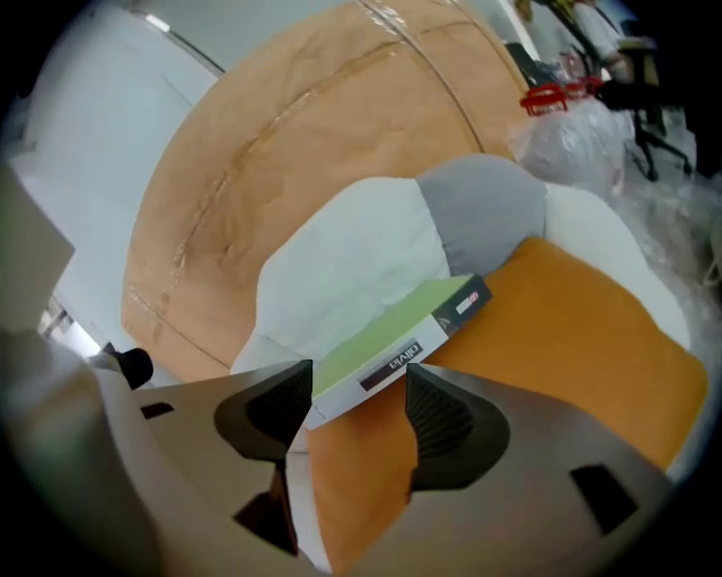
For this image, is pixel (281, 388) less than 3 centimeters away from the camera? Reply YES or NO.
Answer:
NO
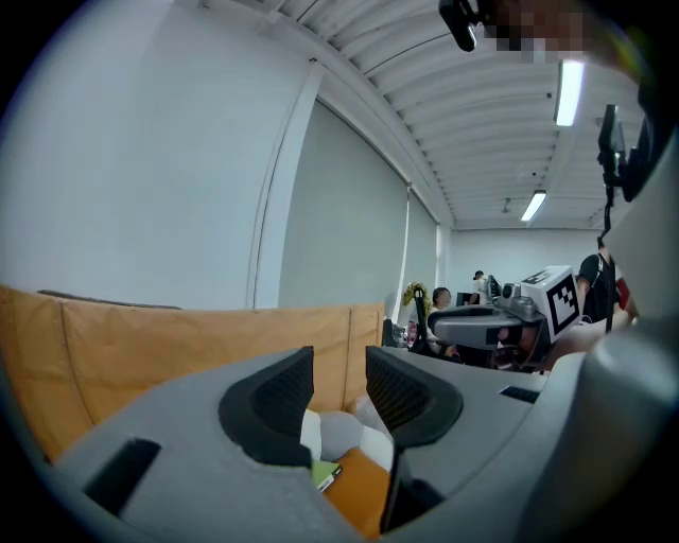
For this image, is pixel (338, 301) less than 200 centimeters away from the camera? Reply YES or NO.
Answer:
YES
